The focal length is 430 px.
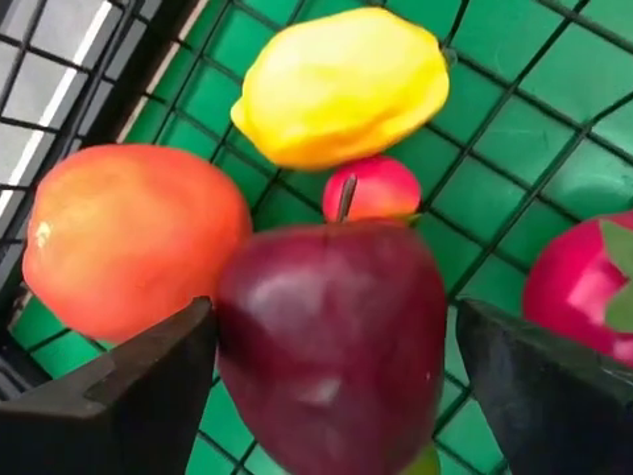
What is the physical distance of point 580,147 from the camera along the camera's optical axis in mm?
151

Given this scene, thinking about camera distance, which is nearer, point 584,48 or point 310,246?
point 310,246

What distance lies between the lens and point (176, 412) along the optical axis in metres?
0.079

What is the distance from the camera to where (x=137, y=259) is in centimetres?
12.1

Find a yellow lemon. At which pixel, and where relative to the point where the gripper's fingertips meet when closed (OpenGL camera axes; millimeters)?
(343, 82), offset (2, 64, -12)

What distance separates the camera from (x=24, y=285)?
0.213 m

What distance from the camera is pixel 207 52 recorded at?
0.594 feet

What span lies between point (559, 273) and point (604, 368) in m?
0.051

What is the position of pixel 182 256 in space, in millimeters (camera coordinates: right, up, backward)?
(-40, -6, -127)

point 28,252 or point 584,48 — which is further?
point 584,48

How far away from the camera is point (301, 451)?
0.093 metres

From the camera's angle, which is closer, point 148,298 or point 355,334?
point 355,334

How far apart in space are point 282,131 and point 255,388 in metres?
0.074

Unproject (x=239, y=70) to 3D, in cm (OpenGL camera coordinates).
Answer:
(-3.3, 7.0, -17.9)

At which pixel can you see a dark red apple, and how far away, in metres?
(330,331), 0.088 metres

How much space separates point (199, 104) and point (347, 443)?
0.151 m

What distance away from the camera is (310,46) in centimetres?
12.2

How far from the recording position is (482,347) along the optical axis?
9.5 centimetres
